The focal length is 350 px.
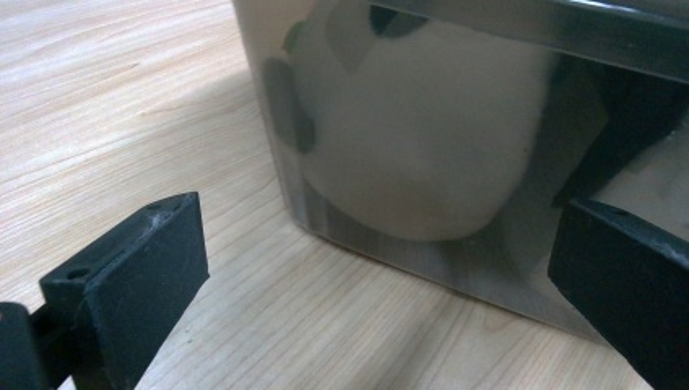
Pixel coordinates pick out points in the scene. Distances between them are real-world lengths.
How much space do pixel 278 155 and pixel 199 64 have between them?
0.165 metres

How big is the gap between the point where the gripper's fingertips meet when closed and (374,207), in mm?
19

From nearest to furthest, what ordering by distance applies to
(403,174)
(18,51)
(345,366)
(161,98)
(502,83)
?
(502,83) → (403,174) → (345,366) → (161,98) → (18,51)

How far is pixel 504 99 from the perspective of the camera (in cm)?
8.0

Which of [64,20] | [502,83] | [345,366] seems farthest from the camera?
[64,20]

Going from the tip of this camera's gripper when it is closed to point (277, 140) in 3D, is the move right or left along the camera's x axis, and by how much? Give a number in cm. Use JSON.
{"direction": "left", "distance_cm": 3.6}

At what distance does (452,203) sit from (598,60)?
52 millimetres

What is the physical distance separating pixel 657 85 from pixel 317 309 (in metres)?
0.130

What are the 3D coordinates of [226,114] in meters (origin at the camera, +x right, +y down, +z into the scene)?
(-0.076, -0.052, 0.228)

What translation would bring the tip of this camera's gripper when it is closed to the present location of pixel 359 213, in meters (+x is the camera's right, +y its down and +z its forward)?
(-0.003, 0.000, 0.034)

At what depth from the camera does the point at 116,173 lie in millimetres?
191

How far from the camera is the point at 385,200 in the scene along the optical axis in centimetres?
12.5

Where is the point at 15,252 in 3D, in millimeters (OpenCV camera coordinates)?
(-148, 26, 158)

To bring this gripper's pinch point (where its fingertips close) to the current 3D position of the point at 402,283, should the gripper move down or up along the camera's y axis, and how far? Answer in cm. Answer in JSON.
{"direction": "down", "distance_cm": 3.3}

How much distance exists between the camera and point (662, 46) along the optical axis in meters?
0.063

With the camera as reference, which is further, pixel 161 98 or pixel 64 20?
pixel 64 20

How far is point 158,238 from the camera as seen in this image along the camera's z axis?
7.0 cm

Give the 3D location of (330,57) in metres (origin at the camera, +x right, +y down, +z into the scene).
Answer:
(-0.004, -0.035, 0.090)

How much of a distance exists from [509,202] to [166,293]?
8.8cm

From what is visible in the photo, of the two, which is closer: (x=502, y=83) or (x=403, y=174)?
(x=502, y=83)

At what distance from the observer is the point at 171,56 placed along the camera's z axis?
0.267m

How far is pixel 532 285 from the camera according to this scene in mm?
124

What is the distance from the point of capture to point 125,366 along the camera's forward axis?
0.201 feet

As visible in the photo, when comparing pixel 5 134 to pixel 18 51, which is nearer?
pixel 5 134

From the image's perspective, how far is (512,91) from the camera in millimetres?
77

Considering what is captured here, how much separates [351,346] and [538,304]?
0.077m

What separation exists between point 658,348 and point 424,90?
0.228ft
